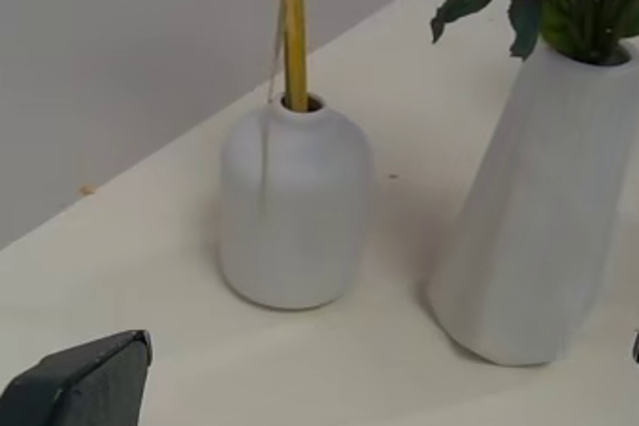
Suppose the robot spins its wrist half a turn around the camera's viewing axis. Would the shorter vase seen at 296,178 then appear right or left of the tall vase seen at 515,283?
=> right
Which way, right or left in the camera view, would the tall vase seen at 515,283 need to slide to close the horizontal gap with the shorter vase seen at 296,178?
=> left
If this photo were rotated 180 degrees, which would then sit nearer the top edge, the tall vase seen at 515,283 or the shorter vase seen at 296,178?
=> the tall vase
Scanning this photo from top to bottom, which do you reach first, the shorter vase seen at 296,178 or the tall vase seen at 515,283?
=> the shorter vase
